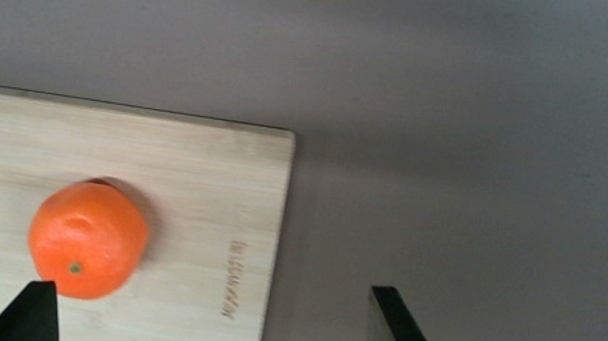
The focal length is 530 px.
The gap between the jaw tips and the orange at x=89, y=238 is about 18.4 cm.
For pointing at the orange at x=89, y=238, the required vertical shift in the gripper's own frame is down.
